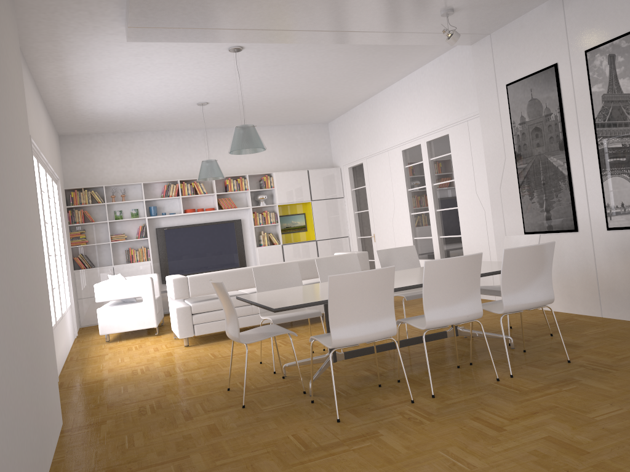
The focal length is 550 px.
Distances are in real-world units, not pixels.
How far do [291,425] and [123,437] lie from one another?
1144 mm

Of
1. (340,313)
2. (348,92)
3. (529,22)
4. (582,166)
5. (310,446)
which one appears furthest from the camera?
(348,92)

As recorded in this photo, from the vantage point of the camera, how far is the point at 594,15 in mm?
5218

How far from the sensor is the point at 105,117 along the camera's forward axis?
9.06m

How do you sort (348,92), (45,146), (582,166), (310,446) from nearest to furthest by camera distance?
(310,446), (582,166), (45,146), (348,92)

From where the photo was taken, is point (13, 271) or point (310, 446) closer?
point (13, 271)

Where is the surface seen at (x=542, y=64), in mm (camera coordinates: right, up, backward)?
(2453, 1733, -5887)

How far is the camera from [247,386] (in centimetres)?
452

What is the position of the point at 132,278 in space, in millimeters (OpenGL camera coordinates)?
(-2842, -844, -8498)

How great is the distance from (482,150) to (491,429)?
4.84m

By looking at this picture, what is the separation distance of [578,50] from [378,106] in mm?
4539

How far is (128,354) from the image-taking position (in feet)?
21.6

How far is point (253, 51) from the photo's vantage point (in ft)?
22.1

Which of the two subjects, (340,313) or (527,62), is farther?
(527,62)

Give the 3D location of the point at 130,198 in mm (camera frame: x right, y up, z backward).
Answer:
(-3490, 499, -10296)

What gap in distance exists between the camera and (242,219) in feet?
36.2

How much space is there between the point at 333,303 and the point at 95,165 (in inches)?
319

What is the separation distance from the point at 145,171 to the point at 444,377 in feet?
26.2

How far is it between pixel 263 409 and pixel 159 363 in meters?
2.35

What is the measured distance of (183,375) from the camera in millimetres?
5158

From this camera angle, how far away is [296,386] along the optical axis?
433 cm

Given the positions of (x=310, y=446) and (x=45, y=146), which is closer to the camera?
(x=310, y=446)

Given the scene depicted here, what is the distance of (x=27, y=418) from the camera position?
2.73 metres
